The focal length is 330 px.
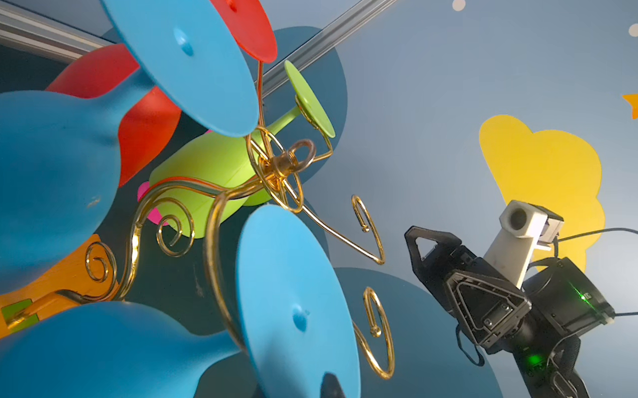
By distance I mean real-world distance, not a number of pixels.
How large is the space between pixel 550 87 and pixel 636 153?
185 mm

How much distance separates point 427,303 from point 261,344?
80.2cm

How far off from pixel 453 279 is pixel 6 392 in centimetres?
32.3

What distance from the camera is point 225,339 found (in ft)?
0.418

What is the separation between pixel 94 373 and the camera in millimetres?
118

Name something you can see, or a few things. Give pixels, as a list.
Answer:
- blue wine glass (74, 384)

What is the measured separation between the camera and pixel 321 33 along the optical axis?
780 mm

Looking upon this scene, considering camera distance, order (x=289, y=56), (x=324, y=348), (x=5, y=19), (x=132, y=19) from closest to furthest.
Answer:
(x=132, y=19)
(x=324, y=348)
(x=5, y=19)
(x=289, y=56)

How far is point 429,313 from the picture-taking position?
817mm

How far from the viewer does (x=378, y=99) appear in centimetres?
79.2

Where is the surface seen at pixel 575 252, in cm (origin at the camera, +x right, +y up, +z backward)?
(51.4, -10.0, -71.4)

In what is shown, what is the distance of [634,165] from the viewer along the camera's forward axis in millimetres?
667

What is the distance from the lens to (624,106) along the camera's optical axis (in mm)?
660

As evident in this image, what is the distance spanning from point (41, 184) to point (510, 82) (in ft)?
2.612

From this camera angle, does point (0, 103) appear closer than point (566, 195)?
Yes

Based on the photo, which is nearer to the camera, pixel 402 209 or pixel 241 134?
pixel 241 134

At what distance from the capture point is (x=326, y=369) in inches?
4.30

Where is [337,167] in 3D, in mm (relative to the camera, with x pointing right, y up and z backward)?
(43, 72, -844)
